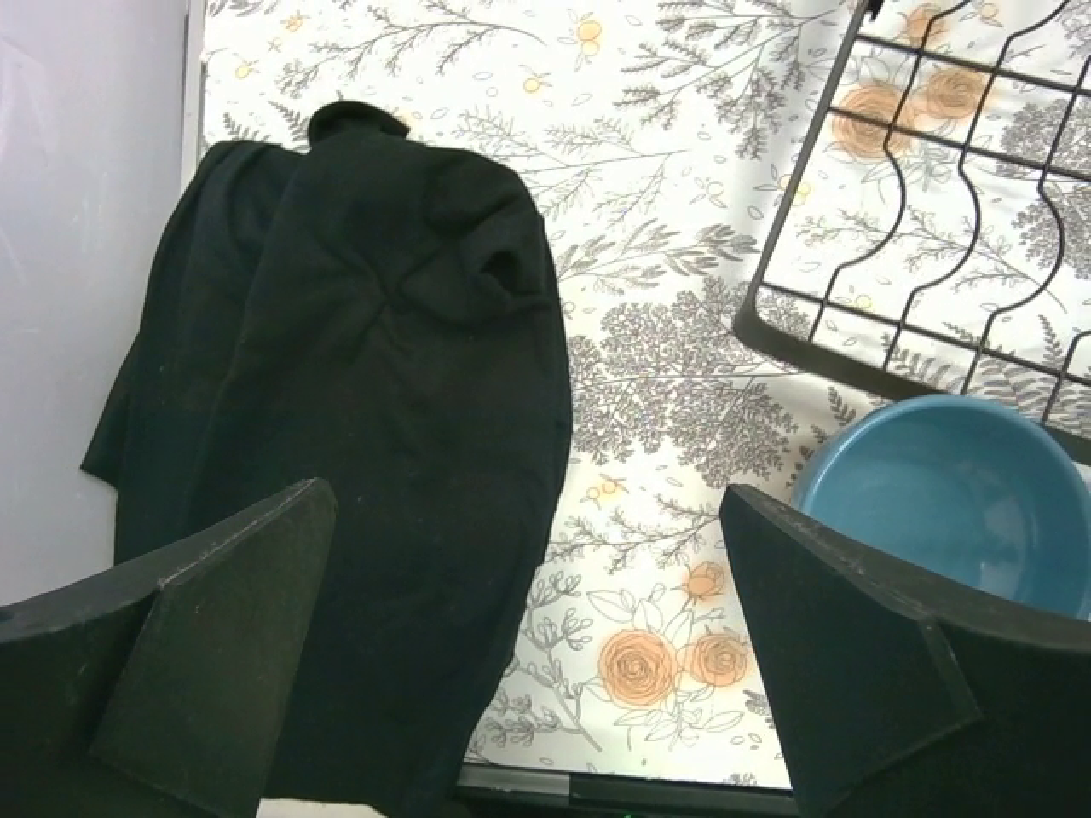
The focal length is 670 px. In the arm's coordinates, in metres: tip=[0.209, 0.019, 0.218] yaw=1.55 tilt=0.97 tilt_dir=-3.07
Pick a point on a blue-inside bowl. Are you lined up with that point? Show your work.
Blue-inside bowl: pixel (955, 495)
Spot straight below the gripper: (583, 482)
Offset right in the image ≈ 0.161 m
Offset up in the image ≈ -0.004 m
Image right, in the arm's axes = (cos(yaw), sin(yaw)) = (cos(1.55), sin(1.55)) = (0.021, 1.000)
Image up, in the arm's axes = (-sin(yaw), cos(yaw)) = (-1.000, 0.021)
Move = offset right × image right + offset up × image up = 0.161 × (0.021, 1.000) + (-0.004) × (-1.000, 0.021) = (0.007, 0.161) m
Target = tip + move = (0.209, 0.019) + (0.007, 0.161) = (0.216, 0.180) m
Distance to move = √(0.007² + 0.161²) = 0.161 m
Lined up (within 0.02 m)? 0.161 ≥ 0.02, so no
